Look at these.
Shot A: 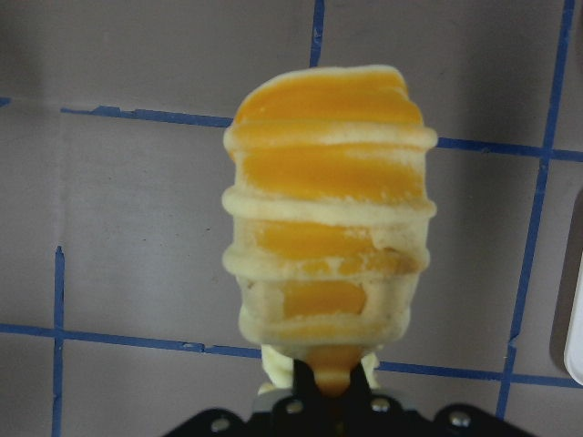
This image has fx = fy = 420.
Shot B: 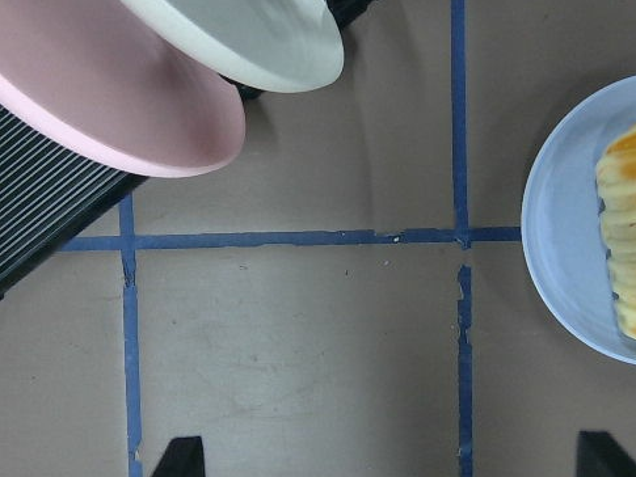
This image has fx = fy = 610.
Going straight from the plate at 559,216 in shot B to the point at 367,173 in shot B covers 0.138 metres.
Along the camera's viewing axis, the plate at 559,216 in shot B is 0.422 metres out.
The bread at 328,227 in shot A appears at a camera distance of 0.139 metres.
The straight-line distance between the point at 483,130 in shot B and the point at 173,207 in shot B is 0.227 metres.
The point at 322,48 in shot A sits 0.410 metres from the camera.
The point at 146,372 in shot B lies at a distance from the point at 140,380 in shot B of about 0.007 metres.
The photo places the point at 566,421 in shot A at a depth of 0.459 metres.
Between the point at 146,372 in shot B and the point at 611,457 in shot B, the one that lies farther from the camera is the point at 146,372 in shot B.
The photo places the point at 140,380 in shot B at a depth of 0.447 metres.
